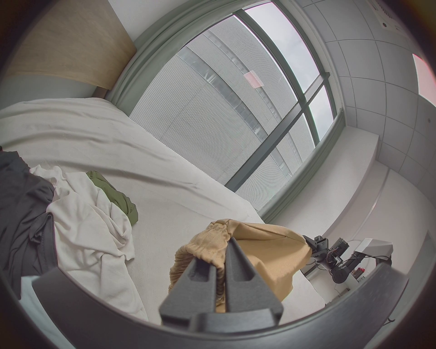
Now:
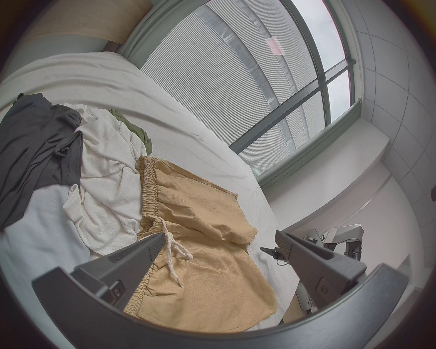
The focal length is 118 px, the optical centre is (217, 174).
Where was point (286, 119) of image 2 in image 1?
[276, 147]
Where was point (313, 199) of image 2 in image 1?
[320, 220]
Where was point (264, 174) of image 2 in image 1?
[266, 207]
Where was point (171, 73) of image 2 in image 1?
[160, 119]
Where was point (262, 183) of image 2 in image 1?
[265, 216]
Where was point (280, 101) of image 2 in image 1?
[267, 131]
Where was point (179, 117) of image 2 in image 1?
[169, 166]
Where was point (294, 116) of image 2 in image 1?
[283, 143]
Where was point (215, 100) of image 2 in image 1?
[205, 142]
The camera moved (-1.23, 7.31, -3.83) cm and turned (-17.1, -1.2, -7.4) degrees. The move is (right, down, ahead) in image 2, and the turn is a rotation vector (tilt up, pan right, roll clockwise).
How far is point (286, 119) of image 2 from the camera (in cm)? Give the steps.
Match in image 1: (276, 147)
Lens distortion: too large to triangulate
Depth ≈ 128.4 cm
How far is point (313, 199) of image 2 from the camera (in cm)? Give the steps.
Match in image 1: (320, 220)
Lens distortion: too large to triangulate
Depth ≈ 153.7 cm
